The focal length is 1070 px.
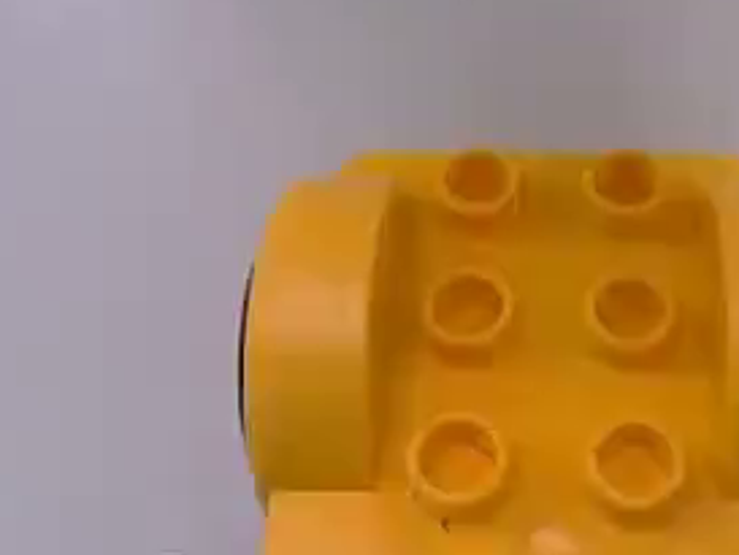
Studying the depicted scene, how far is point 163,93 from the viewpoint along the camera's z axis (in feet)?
0.553

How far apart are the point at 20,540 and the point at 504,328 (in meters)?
0.066

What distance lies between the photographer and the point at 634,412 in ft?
0.316

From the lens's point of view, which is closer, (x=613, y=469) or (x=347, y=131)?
(x=613, y=469)

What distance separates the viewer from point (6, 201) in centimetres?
16.2

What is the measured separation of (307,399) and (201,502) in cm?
3.9

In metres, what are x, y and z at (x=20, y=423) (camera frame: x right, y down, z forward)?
(-0.043, 0.018, 0.140)

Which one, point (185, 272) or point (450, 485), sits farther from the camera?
point (185, 272)

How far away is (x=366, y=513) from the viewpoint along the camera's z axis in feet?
0.316

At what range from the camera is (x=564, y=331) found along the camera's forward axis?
0.336 feet

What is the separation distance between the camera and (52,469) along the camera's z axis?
13.6 cm

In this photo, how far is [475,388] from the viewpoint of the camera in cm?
10.1

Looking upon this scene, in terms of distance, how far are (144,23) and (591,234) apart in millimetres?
100

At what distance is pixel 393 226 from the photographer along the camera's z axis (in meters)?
0.106

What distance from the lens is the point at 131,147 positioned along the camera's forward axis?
164 millimetres

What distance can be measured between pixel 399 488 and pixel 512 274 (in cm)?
2.4

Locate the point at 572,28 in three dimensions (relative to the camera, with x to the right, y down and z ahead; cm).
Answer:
(3.1, -3.9, 16.1)

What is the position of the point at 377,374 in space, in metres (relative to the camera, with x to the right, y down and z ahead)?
(0.001, 0.009, 0.098)

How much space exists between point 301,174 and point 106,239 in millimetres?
28

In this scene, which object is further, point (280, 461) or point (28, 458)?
point (28, 458)
